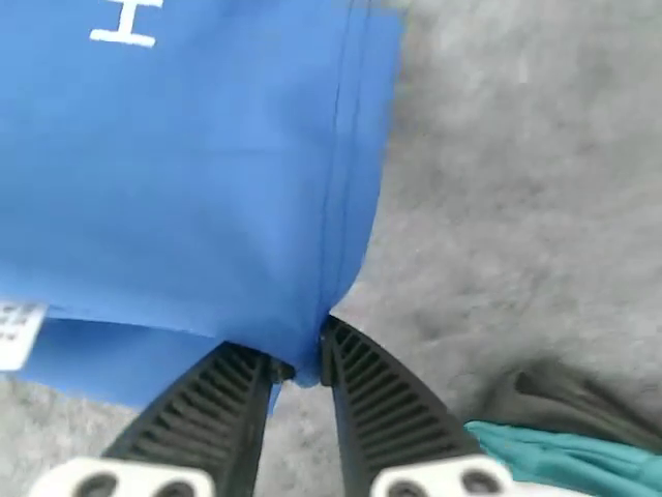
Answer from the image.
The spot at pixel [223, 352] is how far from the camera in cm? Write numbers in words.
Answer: eleven centimetres
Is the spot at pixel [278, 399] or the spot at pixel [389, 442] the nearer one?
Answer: the spot at pixel [389, 442]
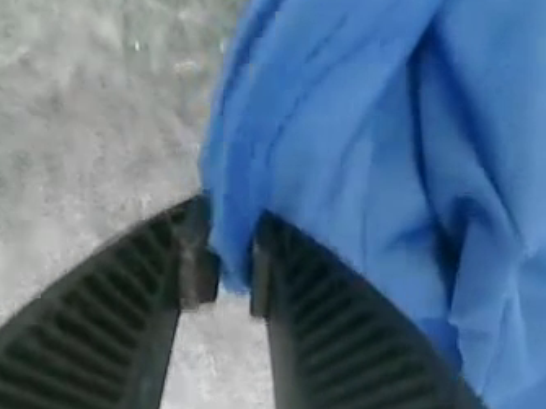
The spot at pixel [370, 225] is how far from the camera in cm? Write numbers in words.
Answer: sixteen centimetres
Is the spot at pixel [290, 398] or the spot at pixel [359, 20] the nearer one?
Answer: the spot at pixel [290, 398]
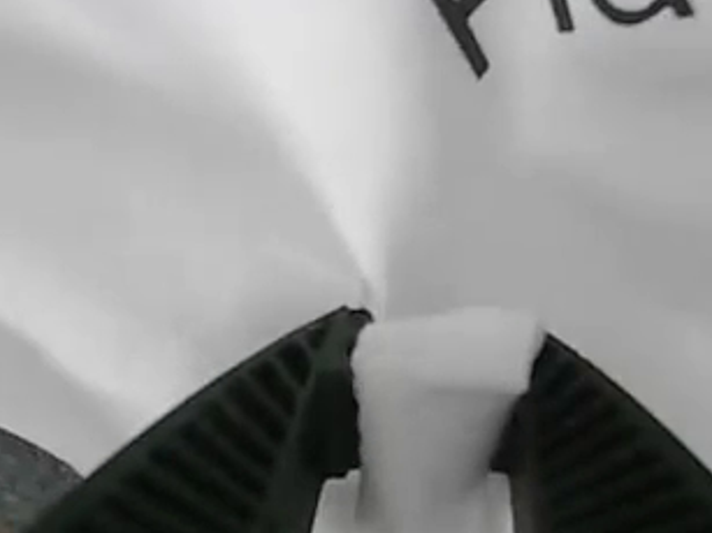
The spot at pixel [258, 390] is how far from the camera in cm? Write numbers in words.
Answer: eleven centimetres
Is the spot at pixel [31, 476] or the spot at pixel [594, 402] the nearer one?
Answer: the spot at pixel [594, 402]
